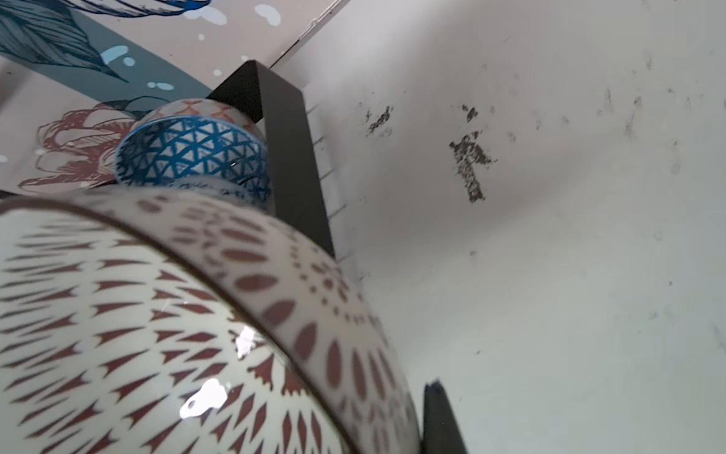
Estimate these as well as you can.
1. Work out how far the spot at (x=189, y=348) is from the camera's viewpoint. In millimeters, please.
about 142 millimeters
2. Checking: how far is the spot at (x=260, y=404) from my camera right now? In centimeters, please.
about 14.9 centimeters
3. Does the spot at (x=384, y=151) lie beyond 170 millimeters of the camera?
yes
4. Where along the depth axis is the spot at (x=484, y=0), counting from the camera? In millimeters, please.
about 290 millimeters
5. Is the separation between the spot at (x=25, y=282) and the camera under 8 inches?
yes
